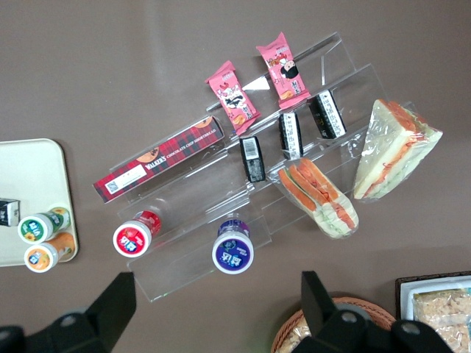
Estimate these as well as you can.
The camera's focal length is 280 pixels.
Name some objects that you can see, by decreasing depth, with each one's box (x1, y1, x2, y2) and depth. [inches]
1. clear plastic display rack: [118, 34, 386, 302]; 23.3 in
2. white tray: [0, 138, 78, 266]; 23.2 in
3. brown wicker basket: [271, 297, 395, 353]; 22.8 in
4. black small box: [0, 199, 20, 227]; 22.7 in
5. white plastic bottle: [24, 232, 75, 273]; 20.7 in
6. white plastic bottle: [18, 207, 71, 244]; 20.4 in
7. pink snack packet: [205, 60, 261, 135]; 19.8 in
8. pink snack packet: [256, 32, 310, 110]; 19.5 in
9. red plaid cookie box: [93, 116, 224, 203]; 18.5 in
10. black small box: [240, 136, 266, 182]; 17.4 in
11. black small box: [279, 112, 303, 160]; 17.4 in
12. black small box: [309, 90, 346, 139]; 17.0 in
13. wrapped sandwich: [278, 158, 358, 238]; 15.0 in
14. white plastic bottle: [212, 217, 254, 274]; 14.6 in
15. wrapped sandwich: [353, 99, 442, 199]; 13.2 in

